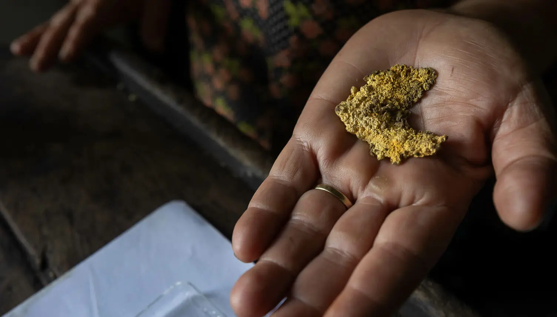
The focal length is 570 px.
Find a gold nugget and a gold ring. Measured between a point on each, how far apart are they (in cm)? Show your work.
Gold nugget: pixel (390, 112), depth ≈ 28.8 cm
Gold ring: pixel (335, 194), depth ≈ 25.9 cm
Difference across the image ≈ 4.9 cm
Depth difference = 28.8 - 25.9 = 2.9 cm
Distance = sqrt(difference across the image^2 + depth difference^2) = sqrt(4.9^2 + 2.9^2) = 5.7 cm
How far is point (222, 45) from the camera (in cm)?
41.9
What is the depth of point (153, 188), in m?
0.335
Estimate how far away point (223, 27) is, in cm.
41.4
